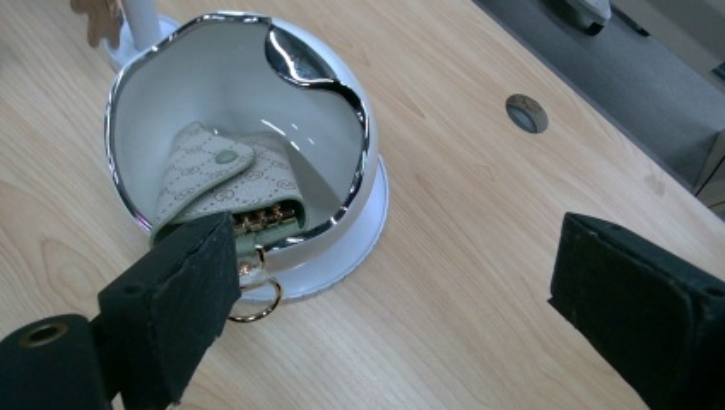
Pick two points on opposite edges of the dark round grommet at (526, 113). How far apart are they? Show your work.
Physical span ≈ 4.8 cm
Endpoints: (509, 96), (543, 130)
Span in the image = √((543 - 509)² + (130 - 96)²) = 48 px
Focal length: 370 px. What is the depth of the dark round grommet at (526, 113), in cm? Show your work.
Distance = focal length × physical span / span in the image = 370 × 4.8 / 48 = 37.0 cm
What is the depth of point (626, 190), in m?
0.371
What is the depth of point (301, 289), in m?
0.230
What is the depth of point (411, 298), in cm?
26.2
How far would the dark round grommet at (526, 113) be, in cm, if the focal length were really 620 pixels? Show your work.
Distance = focal length × physical span / span in the image = 620 × 4.8 / 48 = 62.0 cm
